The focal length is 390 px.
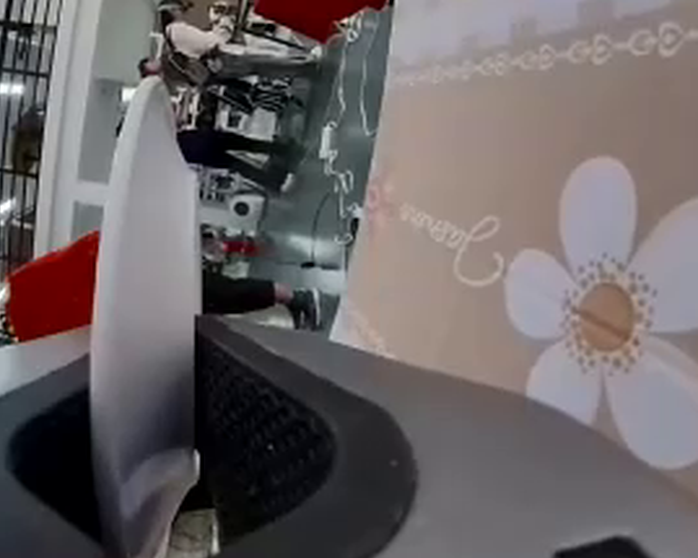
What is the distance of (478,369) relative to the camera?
0.35m

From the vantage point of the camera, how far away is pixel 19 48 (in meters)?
3.01

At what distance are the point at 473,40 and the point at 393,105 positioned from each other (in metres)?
0.16

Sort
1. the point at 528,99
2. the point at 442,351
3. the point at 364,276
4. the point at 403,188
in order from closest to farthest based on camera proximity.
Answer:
the point at 528,99, the point at 442,351, the point at 403,188, the point at 364,276

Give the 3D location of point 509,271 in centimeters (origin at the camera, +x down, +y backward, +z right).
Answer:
(-0.1, -32.7, 12.3)

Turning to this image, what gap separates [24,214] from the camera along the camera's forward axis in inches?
156.80

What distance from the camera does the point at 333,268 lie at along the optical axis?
246.2 cm

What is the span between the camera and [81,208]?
4.16 metres

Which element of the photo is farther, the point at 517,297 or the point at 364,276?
the point at 364,276

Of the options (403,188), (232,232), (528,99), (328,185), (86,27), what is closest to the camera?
(528,99)

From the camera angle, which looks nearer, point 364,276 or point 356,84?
point 364,276

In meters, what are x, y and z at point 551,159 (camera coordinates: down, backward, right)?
(-0.073, -0.284, 0.148)

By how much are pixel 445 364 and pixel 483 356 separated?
0.168 feet

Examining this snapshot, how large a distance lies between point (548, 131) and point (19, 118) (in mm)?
5505

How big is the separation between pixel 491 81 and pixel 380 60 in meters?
1.84

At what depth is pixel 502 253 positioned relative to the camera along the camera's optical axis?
0.33 meters

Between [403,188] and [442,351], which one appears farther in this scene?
[403,188]

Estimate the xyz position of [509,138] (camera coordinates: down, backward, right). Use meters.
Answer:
(-0.102, -0.320, 0.135)

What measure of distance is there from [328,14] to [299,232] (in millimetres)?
1999

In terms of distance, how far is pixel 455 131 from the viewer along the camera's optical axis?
0.38 metres

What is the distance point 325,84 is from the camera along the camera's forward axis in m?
2.75

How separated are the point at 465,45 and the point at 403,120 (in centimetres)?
12.9

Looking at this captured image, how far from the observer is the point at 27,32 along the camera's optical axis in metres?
2.94
